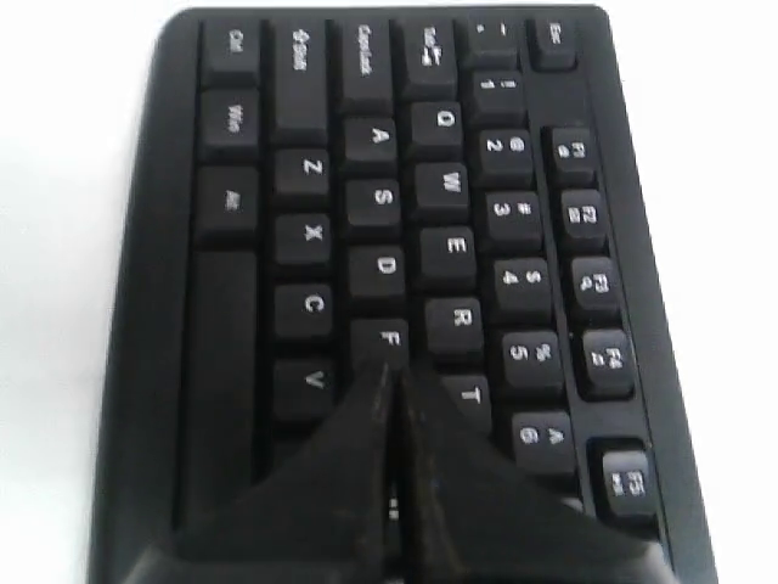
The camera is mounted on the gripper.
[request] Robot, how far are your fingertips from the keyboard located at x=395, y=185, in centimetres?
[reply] 7.0
